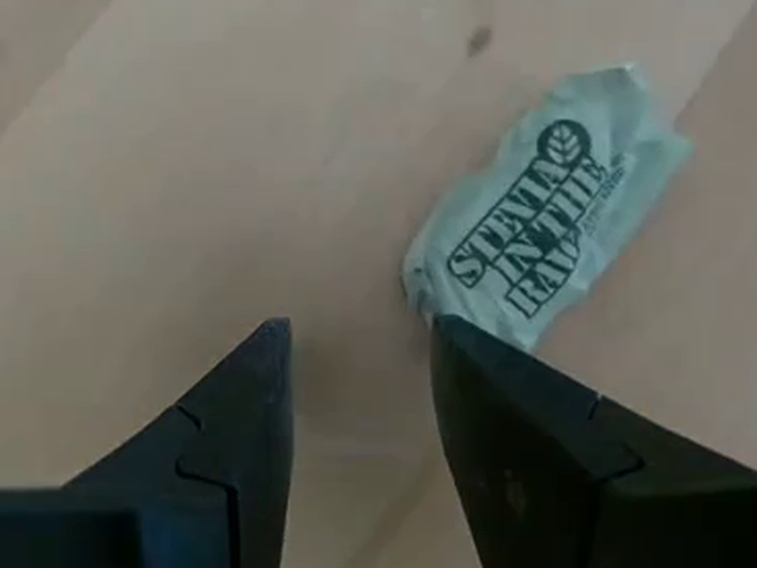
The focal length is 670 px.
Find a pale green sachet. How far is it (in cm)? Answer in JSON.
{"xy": [529, 227], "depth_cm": 11.5}
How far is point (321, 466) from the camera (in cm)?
10.9
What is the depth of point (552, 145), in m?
0.117
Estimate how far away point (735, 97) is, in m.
0.123
